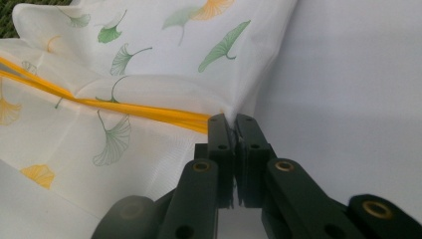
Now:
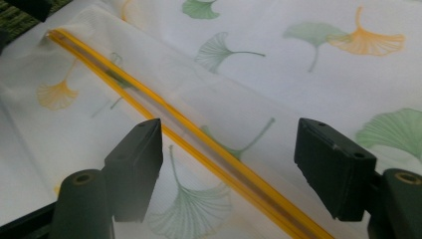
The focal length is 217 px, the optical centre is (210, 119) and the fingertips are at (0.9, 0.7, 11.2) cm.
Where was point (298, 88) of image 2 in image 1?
[172, 59]
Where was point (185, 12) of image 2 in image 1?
[100, 41]
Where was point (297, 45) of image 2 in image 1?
[171, 30]
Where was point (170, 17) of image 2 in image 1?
[91, 49]
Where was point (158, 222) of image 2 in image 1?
[100, 159]
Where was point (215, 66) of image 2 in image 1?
[123, 69]
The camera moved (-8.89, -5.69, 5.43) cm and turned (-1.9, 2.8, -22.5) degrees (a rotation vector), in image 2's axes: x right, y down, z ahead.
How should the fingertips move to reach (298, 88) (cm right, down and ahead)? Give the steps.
Match in image 1: (172, 59)
Lens distortion: small
Without the rotation = (172, 59) rotated by (1.9, -2.8, 22.5) degrees = (189, 39)
Parallax in x = 189 - 298 = -109 px
Pixels from centre = 189 - 210 = -21 px
Depth = (focal length * move right - pixels from centre * move ahead) / parallax = (217 * (-8.89) - (-21) * 5.43) / (-109) = (-1929.13 - (-114.03)) / (-109) = -1815.1 / (-109) = 16.7 cm
Right of the camera = (x - centre x) * depth / focal length = (298 - 210) * 16.7 / 217 = 6.8 cm
Down from the camera = (y - centre y) * depth / focal length = (88 - 119) * 16.7 / 217 = -2.4 cm
From the fingertips = (right, down, depth) - fingertips = (6.8, -2.4, 16.7) - (0.9, 0.7, 11.2) = (5.9, -3.1, 5.5) cm
Would the fingertips close on that exact spot? no
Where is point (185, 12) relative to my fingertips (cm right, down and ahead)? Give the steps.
Match in image 1: (100, 41)
Lens distortion: small
Without the rotation = (100, 41) rotated by (1.9, -2.8, 22.5) degrees = (126, -9)
Parallax in x = 126 - 185 = -59 px
Pixels from centre = 126 - 210 = -84 px
Depth = (focal length * move right - pixels from centre * move ahead) / parallax = (217 * (-8.89) - (-84) * 5.43) / (-59) = (-1929.13 - (-456.12)) / (-59) = -1473.01 / (-59) = 25.0 cm
Right of the camera = (x - centre x) * depth / focal length = (185 - 210) * 25.0 / 217 = -2.9 cm
Down from the camera = (y - centre y) * depth / focal length = (12 - 119) * 25.0 / 217 = -12.3 cm
From the fingertips = (right, down, depth) - fingertips = (-2.9, -12.3, 25.0) - (0.9, 0.7, 11.2) = (-3.8, -13.0, 13.8) cm
Would the fingertips close on that exact spot? no
